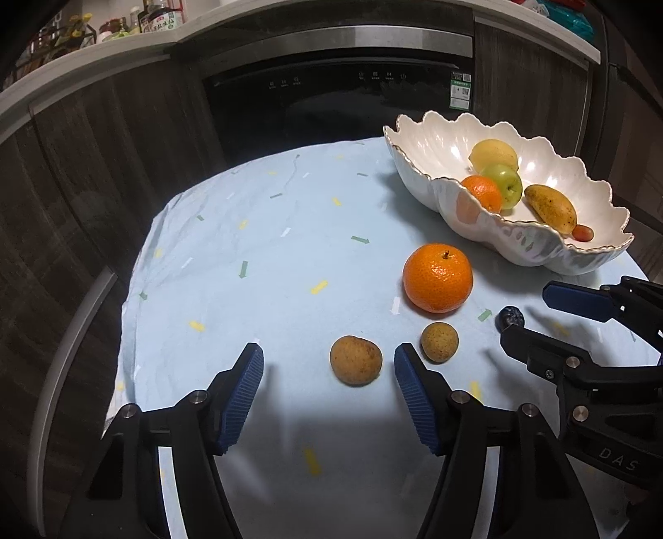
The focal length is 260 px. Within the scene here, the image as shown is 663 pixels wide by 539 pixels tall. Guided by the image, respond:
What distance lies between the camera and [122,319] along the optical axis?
0.541ft

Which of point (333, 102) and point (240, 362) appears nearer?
point (240, 362)

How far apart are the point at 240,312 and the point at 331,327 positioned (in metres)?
0.064

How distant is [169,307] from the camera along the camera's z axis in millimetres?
173

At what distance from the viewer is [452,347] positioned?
0.125 m

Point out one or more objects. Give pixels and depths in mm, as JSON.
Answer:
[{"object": "larger longan", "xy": [355, 361], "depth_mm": 119}, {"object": "smaller longan", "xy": [439, 342], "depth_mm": 126}, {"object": "mandarin", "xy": [438, 277], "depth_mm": 137}]

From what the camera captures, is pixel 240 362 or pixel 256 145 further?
pixel 256 145

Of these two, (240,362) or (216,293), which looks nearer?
(240,362)

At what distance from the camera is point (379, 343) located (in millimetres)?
147

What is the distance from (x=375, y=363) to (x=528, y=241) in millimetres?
118

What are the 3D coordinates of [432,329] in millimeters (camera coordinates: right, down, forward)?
(58, 26, 132)

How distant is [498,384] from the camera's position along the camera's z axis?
11.7cm

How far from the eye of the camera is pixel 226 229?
0.765ft

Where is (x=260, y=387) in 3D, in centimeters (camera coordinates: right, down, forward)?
(-3.9, 6.0, 13.3)

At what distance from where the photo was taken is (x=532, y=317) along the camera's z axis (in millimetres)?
141

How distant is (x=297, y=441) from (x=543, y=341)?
131mm

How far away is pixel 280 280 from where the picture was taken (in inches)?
7.25

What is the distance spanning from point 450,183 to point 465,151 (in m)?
0.209
